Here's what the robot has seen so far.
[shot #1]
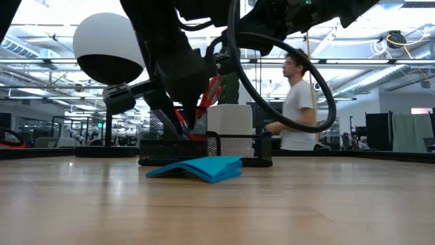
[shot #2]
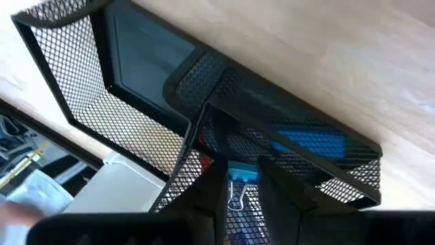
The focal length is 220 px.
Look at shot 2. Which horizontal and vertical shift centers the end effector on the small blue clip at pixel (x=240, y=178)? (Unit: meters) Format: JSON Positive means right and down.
{"right_m": 0.000, "down_m": 0.004}
